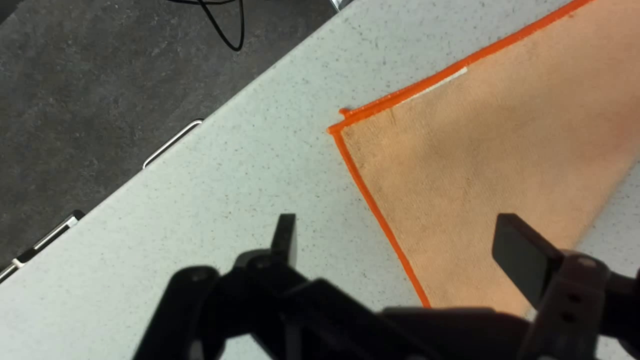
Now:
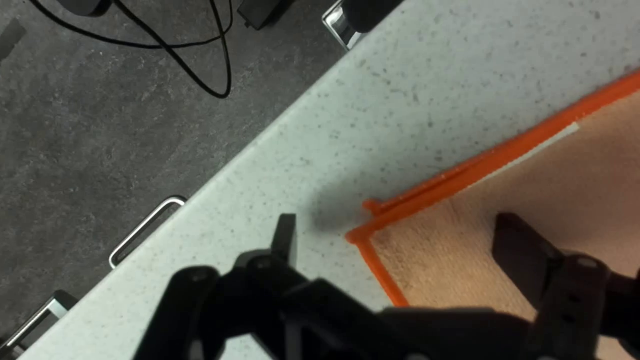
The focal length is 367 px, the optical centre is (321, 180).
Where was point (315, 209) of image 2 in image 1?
[308, 113]
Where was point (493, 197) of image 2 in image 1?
[417, 112]
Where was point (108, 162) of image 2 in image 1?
[115, 112]
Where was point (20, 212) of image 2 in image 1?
[26, 152]
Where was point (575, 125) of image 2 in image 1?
[465, 68]
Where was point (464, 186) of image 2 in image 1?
[400, 103]
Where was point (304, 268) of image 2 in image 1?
[298, 154]
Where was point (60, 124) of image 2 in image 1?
[71, 71]
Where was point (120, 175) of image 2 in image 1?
[125, 125]
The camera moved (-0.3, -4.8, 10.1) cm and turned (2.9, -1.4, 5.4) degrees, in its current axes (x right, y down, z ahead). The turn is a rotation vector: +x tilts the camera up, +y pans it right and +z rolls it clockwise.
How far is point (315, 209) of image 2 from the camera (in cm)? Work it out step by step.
In image 1: (308, 113)
Lens distortion: small
With the camera's turn undone = (308, 113) rotated by (-2.9, 1.4, -5.4) degrees = (312, 133)
Disparity in y = 133 - 209 = -76 px
Pixels from centre = 133 - 180 = -47 px
Depth = (focal length * move down - pixels from centre * move ahead) / disparity = (367 * (-4.8) - (-47) * 10.1) / (-76) = (-1761.6 - (-474.7)) / (-76) = -1286.9 / (-76) = 16.9 cm
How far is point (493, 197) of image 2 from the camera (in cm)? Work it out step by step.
In image 1: (417, 112)
Lens distortion: small
With the camera's turn undone = (417, 112) rotated by (-2.9, 1.4, -5.4) degrees = (420, 122)
Disparity in y = 122 - 197 = -75 px
Pixels from centre = 122 - 180 = -58 px
Depth = (focal length * move down - pixels from centre * move ahead) / disparity = (367 * (-4.8) - (-58) * 10.1) / (-75) = (-1761.6 - (-585.8)) / (-75) = -1175.8 / (-75) = 15.7 cm
